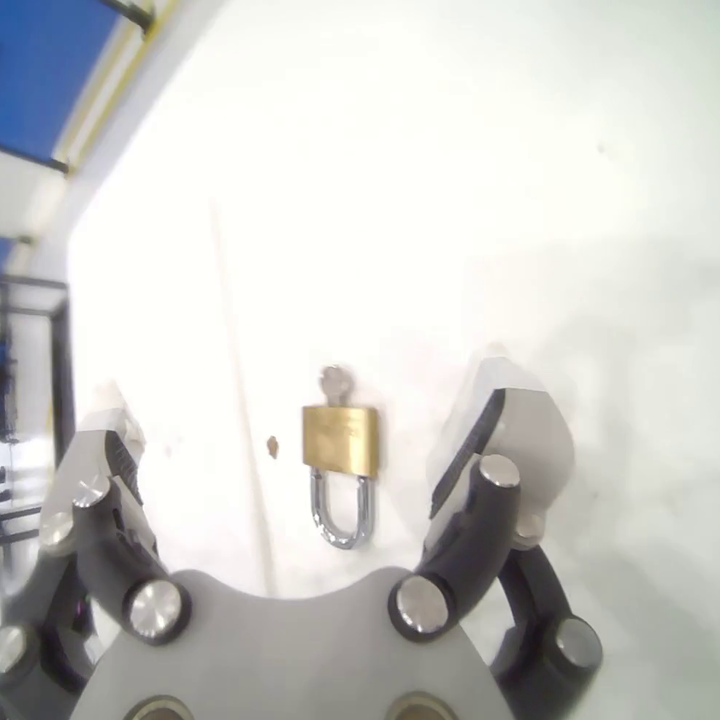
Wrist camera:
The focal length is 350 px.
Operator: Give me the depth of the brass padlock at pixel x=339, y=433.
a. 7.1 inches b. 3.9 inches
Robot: a
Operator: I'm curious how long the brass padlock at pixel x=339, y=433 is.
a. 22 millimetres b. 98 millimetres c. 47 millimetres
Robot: b
